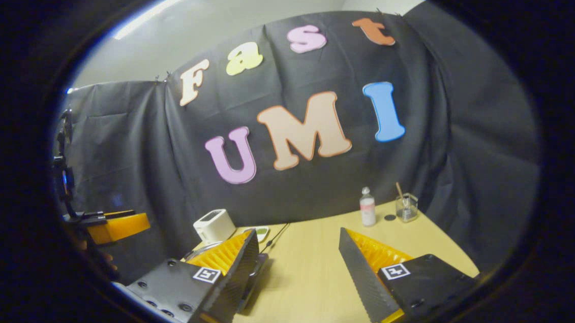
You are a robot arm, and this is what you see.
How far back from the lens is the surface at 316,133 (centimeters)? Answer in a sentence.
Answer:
In this image, the depth of the surface at 316,133 is roughly 72 cm.
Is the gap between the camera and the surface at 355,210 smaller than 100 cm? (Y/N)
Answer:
Y
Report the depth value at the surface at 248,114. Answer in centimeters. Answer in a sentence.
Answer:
The distance between the lens and the surface at 248,114 is 78 cm.
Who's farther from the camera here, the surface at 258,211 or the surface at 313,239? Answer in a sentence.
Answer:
Measured from the camera, the farther of the surface at 258,211 and the surface at 313,239 is the surface at 258,211.
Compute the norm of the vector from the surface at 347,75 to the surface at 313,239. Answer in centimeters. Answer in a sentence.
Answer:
The straight-line distance between the surface at 347,75 and the surface at 313,239 is 84 cm.
